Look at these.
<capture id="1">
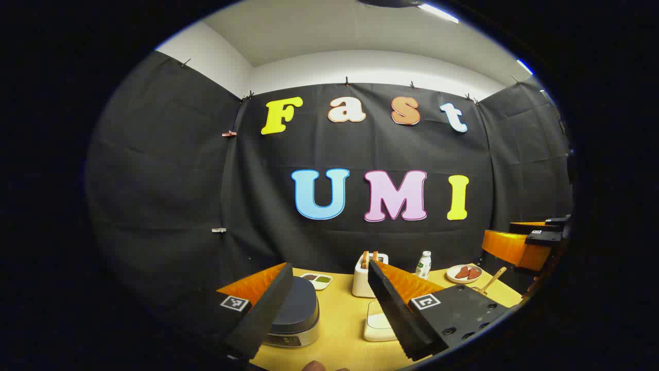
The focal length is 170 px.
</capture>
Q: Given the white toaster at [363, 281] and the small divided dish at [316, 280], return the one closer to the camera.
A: white toaster
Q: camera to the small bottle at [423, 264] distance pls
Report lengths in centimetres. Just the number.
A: 54.4
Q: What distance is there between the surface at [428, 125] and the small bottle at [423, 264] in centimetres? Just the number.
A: 89.1
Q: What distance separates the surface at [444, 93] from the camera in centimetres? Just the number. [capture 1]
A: 80.1
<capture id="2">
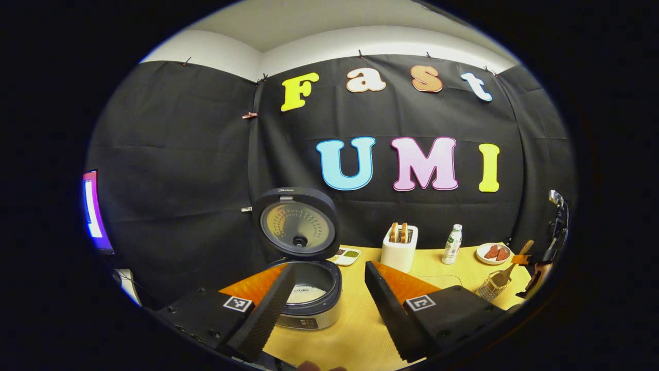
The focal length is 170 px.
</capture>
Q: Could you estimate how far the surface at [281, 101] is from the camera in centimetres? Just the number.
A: 99.3
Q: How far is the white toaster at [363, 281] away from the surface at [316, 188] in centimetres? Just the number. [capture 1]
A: 60.5
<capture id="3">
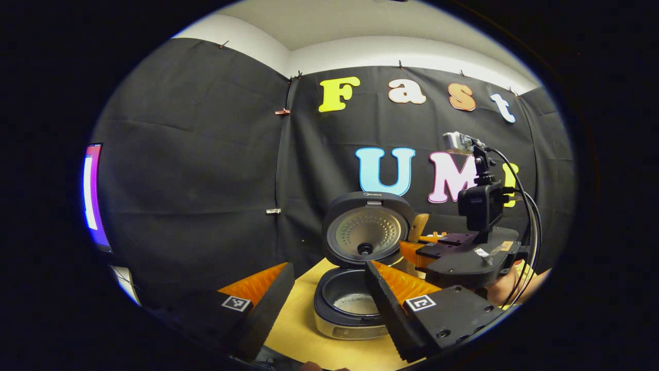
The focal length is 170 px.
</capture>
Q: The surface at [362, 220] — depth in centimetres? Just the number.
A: 39.6
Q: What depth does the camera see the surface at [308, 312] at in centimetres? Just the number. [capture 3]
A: 36.2
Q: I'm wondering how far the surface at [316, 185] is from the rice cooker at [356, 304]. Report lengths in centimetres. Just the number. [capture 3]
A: 77.3
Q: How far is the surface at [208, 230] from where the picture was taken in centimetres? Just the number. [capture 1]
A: 81.6
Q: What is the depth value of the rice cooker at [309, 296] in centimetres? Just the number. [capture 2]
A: 39.7
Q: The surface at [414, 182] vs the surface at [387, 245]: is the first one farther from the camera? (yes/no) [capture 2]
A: yes
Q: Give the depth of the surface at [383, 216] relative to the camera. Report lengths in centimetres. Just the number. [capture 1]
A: 86.0
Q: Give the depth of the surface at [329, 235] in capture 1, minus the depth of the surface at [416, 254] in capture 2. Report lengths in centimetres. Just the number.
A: 22.7
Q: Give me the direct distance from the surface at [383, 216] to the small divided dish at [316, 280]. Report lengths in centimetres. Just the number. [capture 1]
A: 53.0
